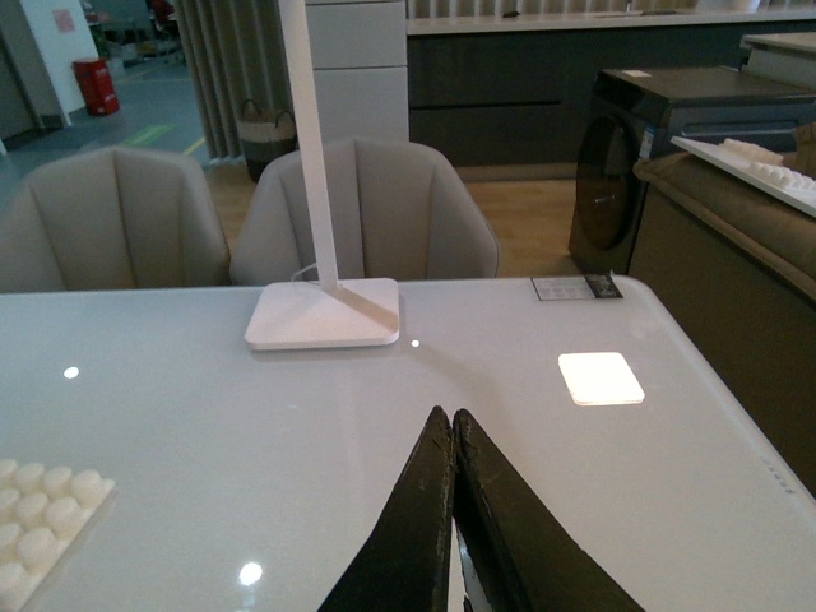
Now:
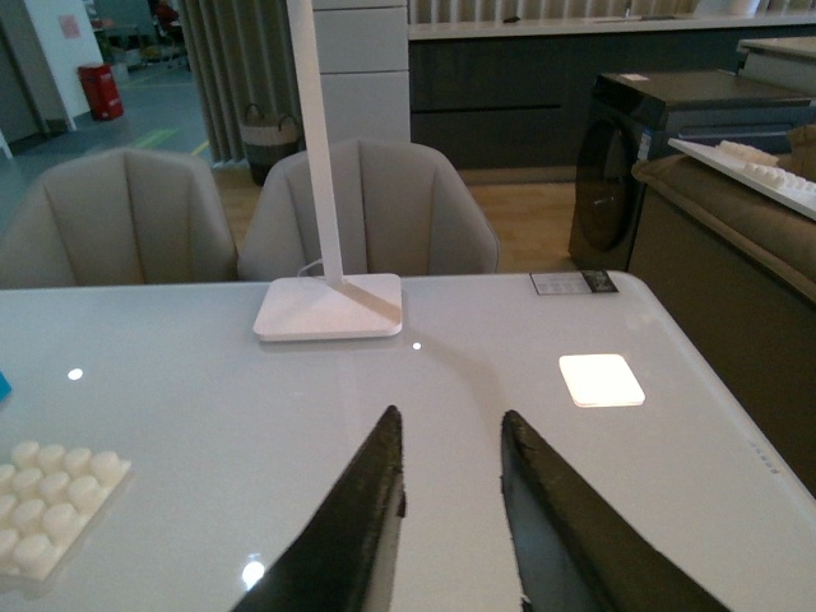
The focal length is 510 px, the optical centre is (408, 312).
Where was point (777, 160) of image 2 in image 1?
[781, 158]
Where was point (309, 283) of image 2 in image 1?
[303, 288]
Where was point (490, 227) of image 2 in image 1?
[490, 229]
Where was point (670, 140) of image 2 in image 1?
[672, 138]
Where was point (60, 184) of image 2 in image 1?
[48, 184]
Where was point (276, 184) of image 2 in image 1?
[269, 184]
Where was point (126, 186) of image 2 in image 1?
[116, 187]
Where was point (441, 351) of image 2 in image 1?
[440, 358]
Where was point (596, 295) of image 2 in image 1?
[599, 300]
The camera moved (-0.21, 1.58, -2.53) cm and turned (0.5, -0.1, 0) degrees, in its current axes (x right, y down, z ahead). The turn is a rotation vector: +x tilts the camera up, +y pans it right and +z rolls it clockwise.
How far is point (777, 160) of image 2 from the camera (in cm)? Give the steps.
Same point in image 1: (781, 158)
Lens distortion: small
Corrected for the turn = (781, 158) rotated by (-0.5, 0.1, 0) degrees = (781, 163)
Parallax in x = 781 − 777 = 4 px, too small to triangulate
Estimated depth ≈ 148.5 cm
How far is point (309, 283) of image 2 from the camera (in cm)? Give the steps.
Same point in image 1: (303, 288)
Lens distortion: small
Corrected for the turn = (303, 288) rotated by (-0.5, 0.1, 0) degrees = (304, 292)
Parallax in y = 292 − 283 = 9 px, too small to triangulate
Estimated depth ≈ 85.3 cm
